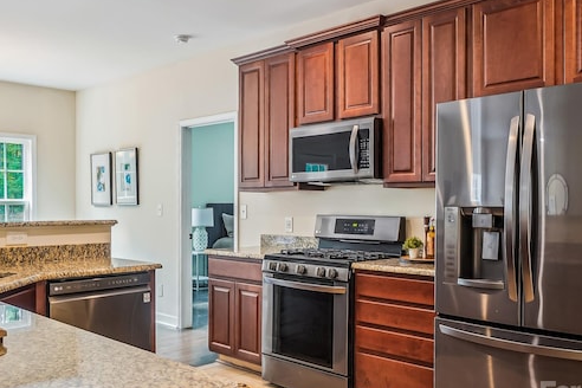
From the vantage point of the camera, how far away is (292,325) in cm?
347

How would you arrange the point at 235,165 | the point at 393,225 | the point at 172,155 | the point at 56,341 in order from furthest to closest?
the point at 172,155 > the point at 235,165 > the point at 393,225 > the point at 56,341

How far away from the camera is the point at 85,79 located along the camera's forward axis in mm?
6172

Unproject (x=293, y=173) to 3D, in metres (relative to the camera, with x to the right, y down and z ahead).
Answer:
(0.02, -0.14, 3.87)

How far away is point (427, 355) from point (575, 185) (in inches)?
45.4

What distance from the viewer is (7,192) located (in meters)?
6.26

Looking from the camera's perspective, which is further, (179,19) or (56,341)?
(179,19)

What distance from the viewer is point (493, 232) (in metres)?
2.46

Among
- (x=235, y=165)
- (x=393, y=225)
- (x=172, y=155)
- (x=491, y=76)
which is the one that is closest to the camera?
(x=491, y=76)

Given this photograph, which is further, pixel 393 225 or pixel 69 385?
pixel 393 225

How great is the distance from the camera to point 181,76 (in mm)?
5339

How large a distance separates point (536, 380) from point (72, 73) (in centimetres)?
530

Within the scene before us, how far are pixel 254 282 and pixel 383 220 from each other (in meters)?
0.97

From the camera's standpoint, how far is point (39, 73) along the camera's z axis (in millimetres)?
5874

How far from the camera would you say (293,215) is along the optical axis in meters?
4.31

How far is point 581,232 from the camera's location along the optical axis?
7.23 feet

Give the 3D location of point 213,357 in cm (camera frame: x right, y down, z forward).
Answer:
(-60, 126, 428)

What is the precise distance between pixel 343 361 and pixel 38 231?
201cm

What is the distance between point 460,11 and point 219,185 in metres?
5.44

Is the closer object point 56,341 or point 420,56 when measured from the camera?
point 56,341

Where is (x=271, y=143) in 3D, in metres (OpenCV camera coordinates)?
(-0.14, -0.37, 4.10)

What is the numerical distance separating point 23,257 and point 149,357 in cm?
240

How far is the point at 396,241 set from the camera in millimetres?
3575
